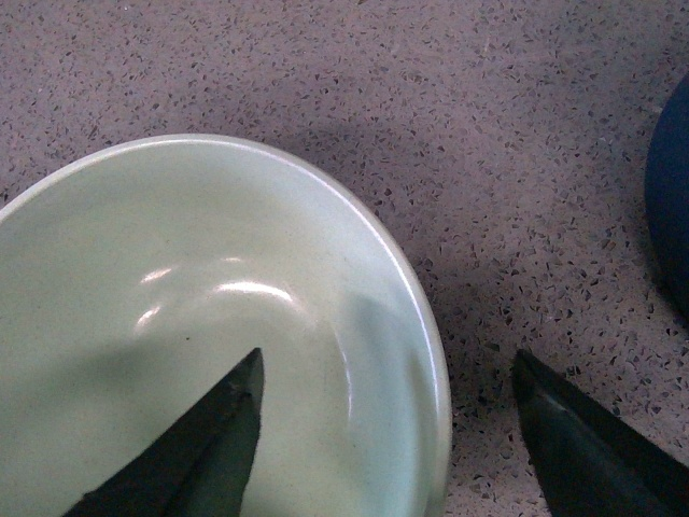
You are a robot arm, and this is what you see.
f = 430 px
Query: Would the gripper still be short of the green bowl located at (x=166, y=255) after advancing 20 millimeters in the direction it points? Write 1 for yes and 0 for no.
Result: 1
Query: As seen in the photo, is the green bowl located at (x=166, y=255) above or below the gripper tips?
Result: above
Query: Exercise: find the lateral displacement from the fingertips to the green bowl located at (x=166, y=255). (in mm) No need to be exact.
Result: left by 64 millimeters
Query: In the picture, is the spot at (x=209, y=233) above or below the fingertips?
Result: above
